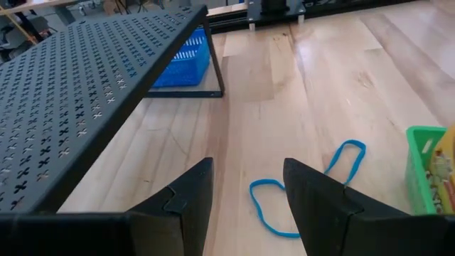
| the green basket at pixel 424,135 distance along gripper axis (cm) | 8 |
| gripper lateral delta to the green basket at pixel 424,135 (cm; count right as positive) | +15 |
